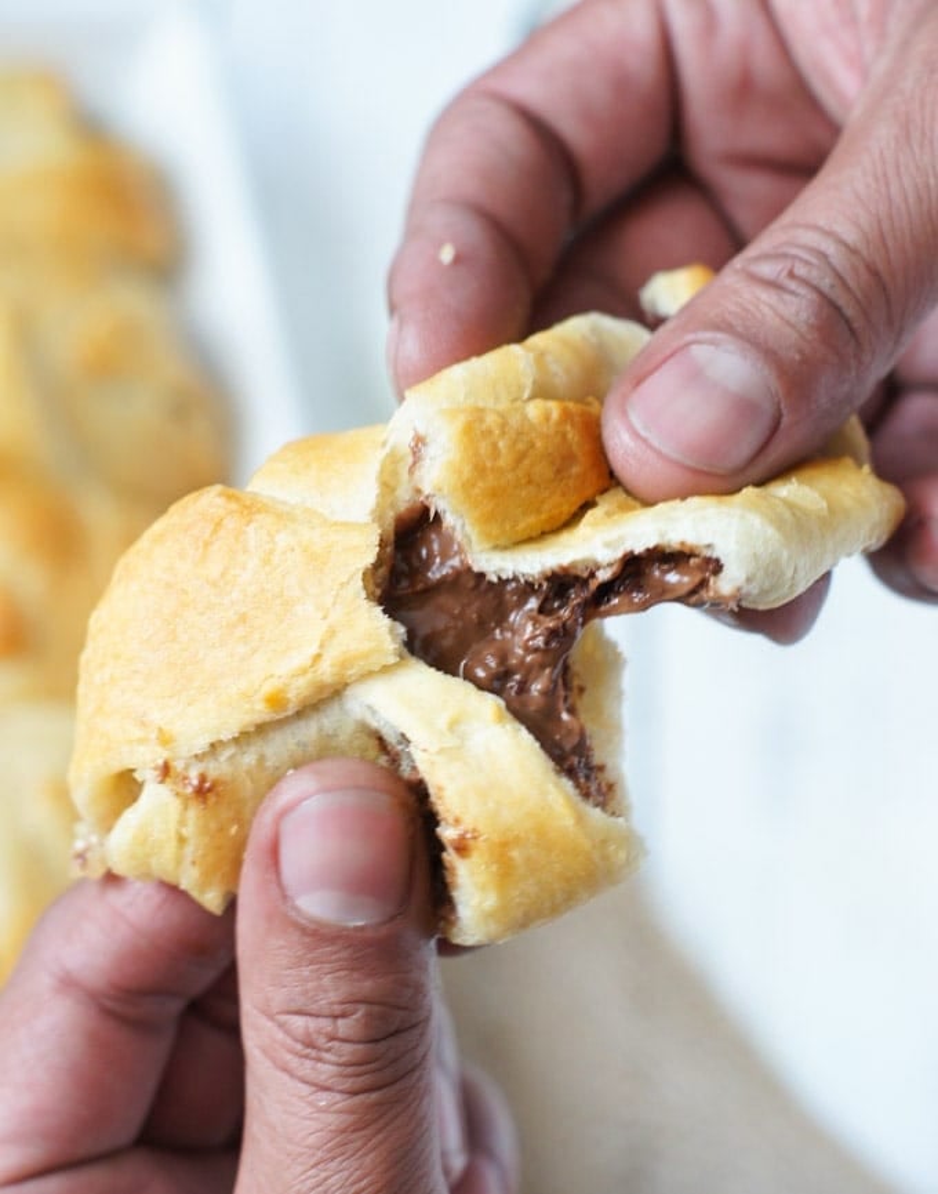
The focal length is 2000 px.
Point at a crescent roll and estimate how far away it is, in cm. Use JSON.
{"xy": [429, 632], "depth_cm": 24.5}
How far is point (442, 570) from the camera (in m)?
0.24
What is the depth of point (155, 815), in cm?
24.3
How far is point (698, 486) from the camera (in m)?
0.25
